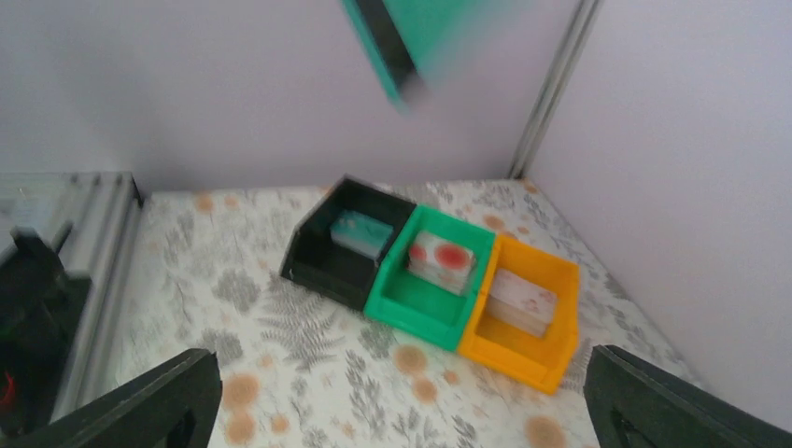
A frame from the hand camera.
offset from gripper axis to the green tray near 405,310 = left 0.1 cm and down 22.6 cm
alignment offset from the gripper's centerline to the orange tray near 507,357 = right 11.8 cm and down 26.4 cm
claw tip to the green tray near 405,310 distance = 39.5 cm
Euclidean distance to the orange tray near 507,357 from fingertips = 40.7 cm
